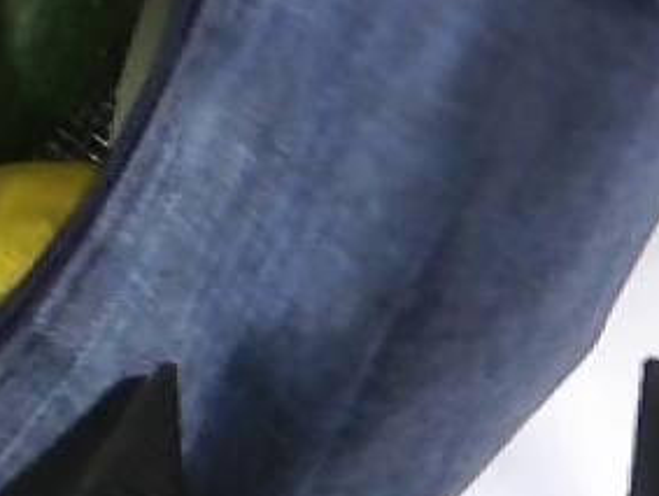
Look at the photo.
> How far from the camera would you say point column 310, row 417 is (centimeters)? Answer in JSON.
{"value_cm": 13.5}
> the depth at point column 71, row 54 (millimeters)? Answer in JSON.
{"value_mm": 208}
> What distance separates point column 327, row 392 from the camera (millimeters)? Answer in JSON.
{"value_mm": 134}
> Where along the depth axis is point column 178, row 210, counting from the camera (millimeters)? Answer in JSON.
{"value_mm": 129}
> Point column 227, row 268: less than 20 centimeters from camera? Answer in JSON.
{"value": true}
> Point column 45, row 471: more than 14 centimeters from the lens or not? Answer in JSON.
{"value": false}
